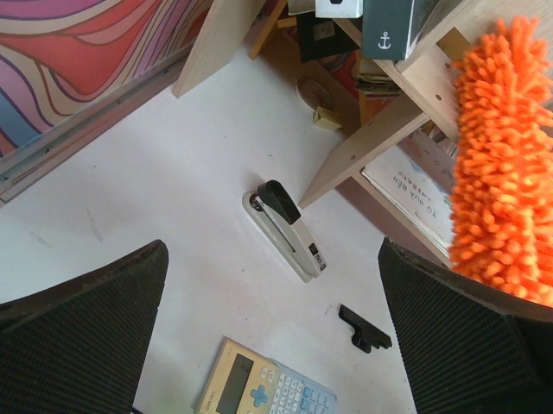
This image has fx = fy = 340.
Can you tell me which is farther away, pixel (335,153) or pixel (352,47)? pixel (335,153)
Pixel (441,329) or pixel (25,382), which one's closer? pixel (25,382)
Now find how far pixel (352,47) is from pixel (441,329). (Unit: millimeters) 482
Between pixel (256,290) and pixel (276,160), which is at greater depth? pixel (276,160)
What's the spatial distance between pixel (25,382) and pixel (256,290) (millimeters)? 376
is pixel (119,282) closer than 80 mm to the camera No
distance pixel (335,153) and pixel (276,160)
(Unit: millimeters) 104
